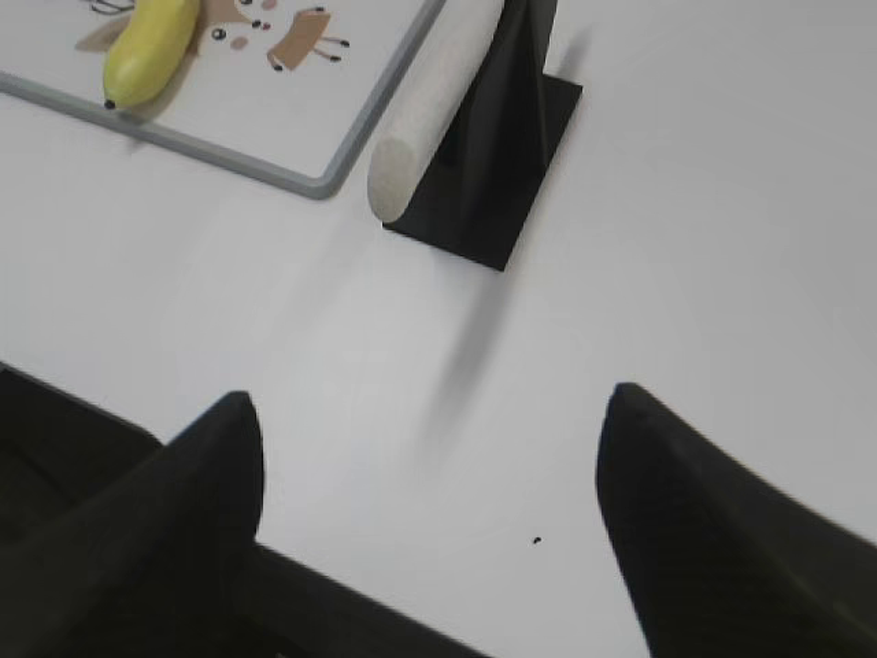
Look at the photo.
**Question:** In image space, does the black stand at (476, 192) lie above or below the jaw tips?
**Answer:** above

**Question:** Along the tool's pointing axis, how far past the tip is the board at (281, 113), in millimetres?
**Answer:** 346

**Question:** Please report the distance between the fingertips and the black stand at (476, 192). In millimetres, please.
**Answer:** 272

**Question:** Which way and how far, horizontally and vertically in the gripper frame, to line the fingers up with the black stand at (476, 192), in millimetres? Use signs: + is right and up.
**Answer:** (28, -26)

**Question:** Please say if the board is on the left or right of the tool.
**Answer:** left

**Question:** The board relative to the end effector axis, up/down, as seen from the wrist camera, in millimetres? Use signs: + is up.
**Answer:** 6

